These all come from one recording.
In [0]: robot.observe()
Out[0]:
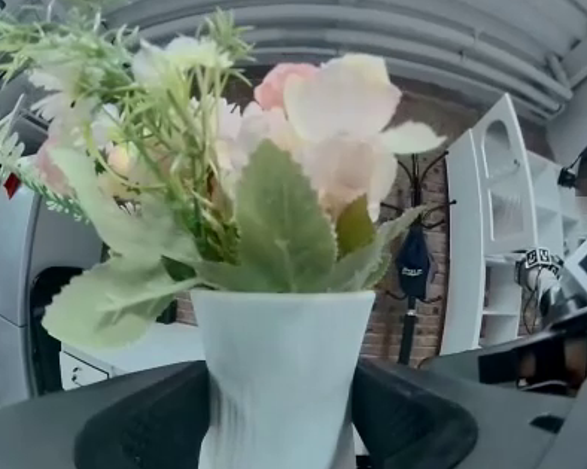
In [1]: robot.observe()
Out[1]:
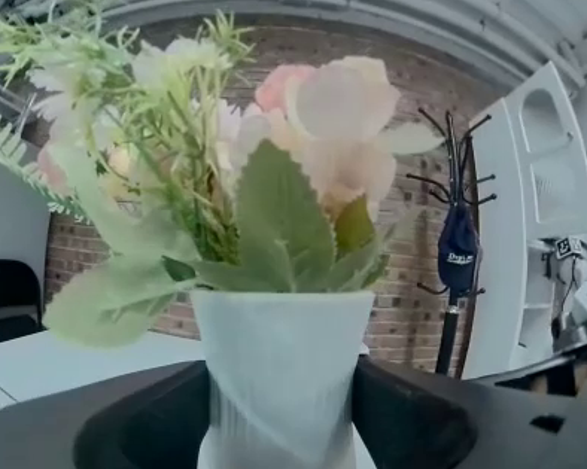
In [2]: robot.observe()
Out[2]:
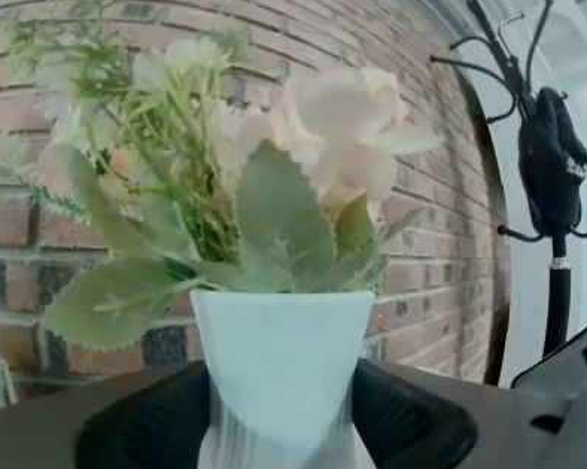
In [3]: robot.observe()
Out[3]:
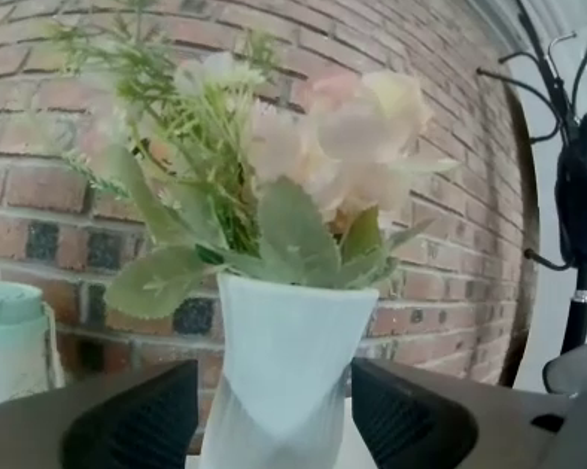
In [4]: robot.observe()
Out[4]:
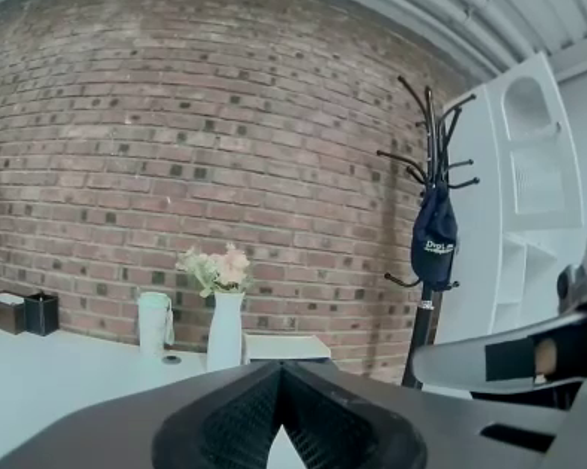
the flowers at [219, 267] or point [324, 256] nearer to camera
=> For the flowers at [219, 267] versus point [324, 256], closer to the camera is the flowers at [219, 267].
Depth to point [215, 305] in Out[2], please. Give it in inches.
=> The depth of point [215, 305] in Out[2] is 2.5 in.
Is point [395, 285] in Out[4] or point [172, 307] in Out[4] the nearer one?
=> For point [395, 285] in Out[4] versus point [172, 307] in Out[4], closer to the camera is point [172, 307] in Out[4].
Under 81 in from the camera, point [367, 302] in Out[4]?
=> Yes
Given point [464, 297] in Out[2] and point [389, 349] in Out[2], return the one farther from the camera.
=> Looking at point [464, 297] in Out[2] and point [389, 349] in Out[2], the one further back is point [464, 297] in Out[2].
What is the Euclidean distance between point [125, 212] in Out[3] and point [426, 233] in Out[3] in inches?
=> The actual distance between point [125, 212] in Out[3] and point [426, 233] in Out[3] is close to 16.9 in.
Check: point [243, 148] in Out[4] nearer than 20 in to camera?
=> No
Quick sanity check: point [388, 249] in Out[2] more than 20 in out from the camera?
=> No
